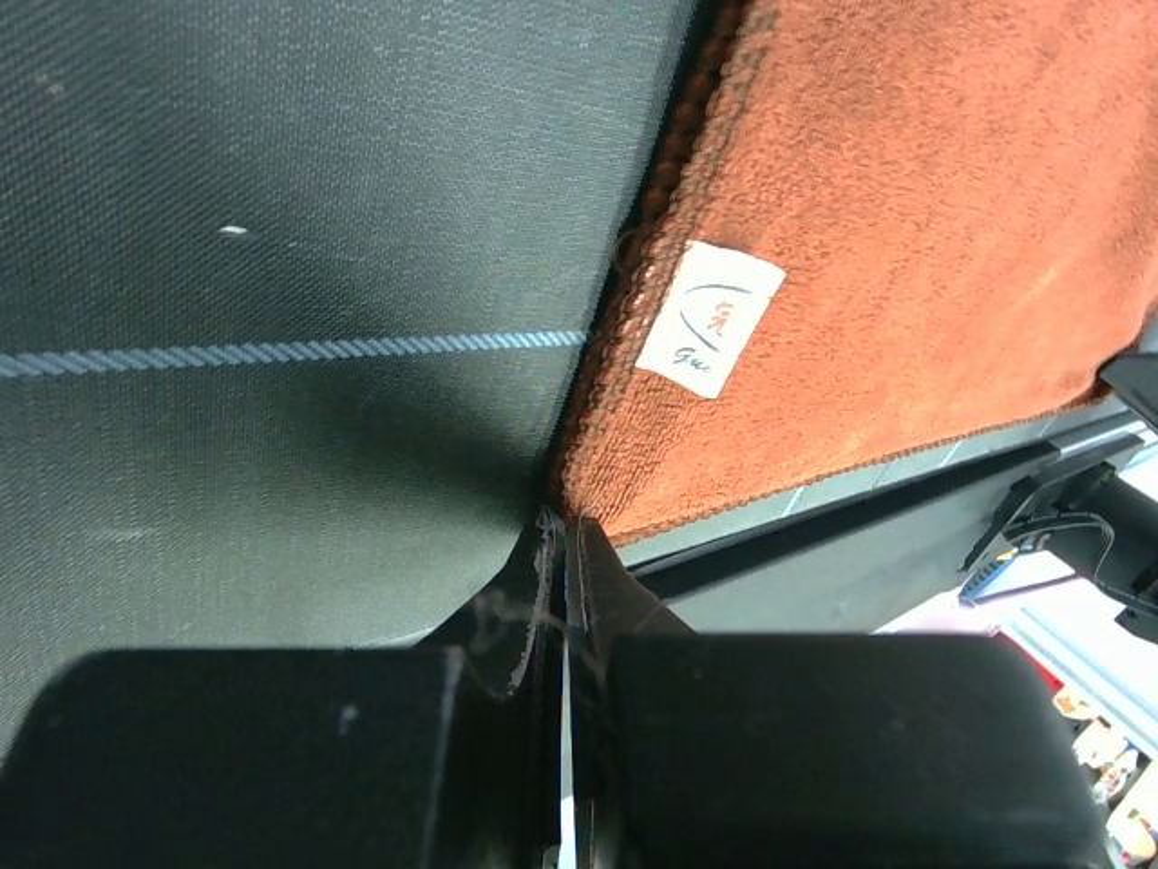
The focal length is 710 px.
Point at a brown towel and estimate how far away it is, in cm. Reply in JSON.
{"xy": [938, 162], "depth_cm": 14.2}
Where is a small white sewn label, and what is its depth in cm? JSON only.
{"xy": [717, 299], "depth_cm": 12.8}
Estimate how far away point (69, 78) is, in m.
0.063
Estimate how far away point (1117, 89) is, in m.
0.167
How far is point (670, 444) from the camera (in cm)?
14.8
